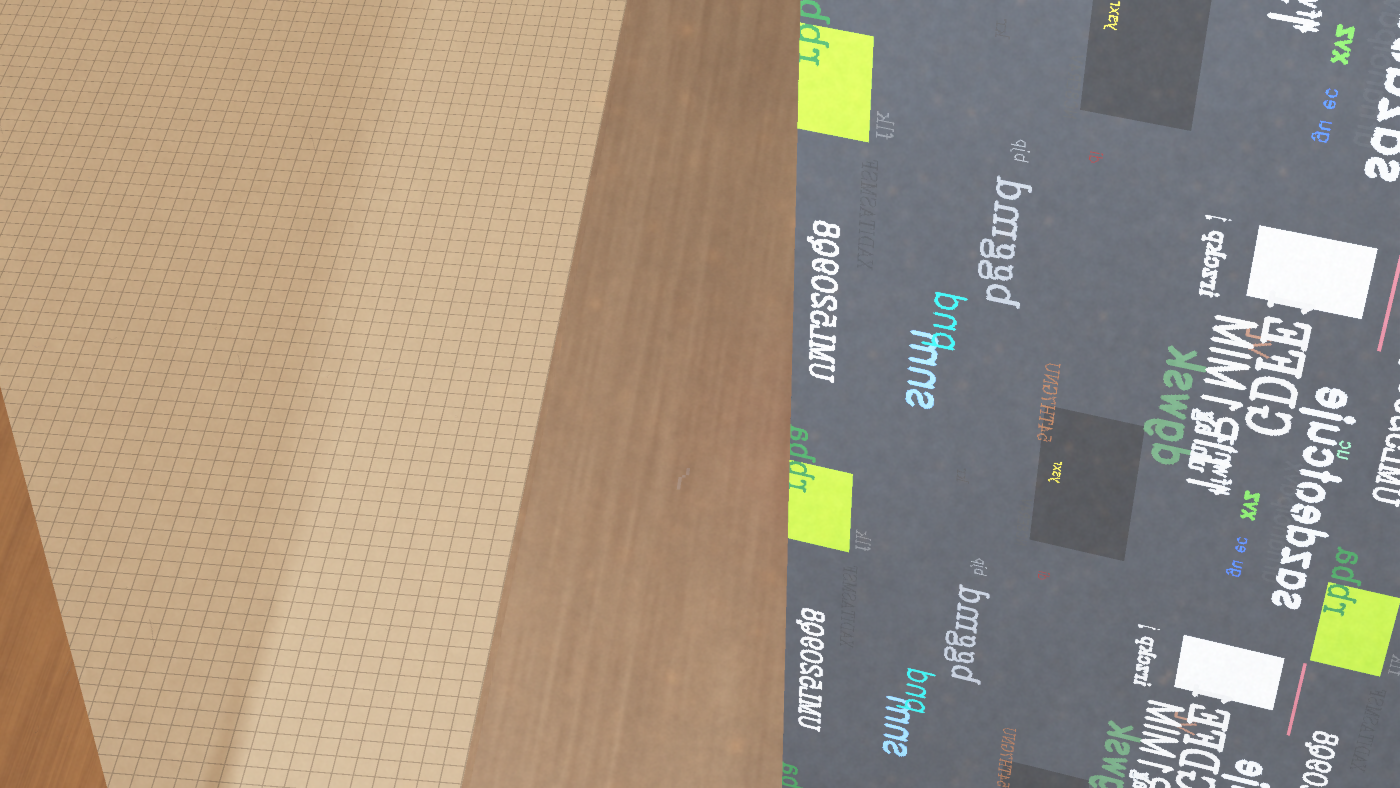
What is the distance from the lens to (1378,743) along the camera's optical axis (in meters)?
0.411

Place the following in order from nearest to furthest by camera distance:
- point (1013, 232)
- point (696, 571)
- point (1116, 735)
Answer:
point (1013, 232) < point (1116, 735) < point (696, 571)

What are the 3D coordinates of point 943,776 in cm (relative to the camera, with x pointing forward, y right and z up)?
(45.1, 4.1, -6.4)

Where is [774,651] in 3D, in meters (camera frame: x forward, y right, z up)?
(0.559, 0.016, -0.054)

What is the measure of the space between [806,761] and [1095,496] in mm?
91

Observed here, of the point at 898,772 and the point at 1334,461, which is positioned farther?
the point at 898,772

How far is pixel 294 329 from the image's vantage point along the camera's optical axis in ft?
5.447

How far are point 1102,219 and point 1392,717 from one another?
0.101 meters

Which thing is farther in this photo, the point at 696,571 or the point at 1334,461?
the point at 696,571

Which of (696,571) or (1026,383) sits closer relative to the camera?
(1026,383)

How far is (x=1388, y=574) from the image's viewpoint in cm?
38.6

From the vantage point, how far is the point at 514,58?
6.085 ft

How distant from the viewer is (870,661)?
43.6cm

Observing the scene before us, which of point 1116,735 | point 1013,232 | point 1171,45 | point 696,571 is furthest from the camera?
point 696,571

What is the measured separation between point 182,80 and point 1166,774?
1.498m

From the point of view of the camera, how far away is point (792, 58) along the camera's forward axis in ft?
2.307

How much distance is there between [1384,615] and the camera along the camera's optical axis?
392 mm

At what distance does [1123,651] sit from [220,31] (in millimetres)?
1546

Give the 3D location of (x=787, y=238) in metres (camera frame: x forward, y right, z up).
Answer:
(0.652, 0.021, 0.038)

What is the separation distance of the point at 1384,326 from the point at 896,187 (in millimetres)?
68

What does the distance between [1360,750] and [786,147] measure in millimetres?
299

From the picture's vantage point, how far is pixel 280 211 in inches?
68.52

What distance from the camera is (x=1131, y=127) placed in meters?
0.346
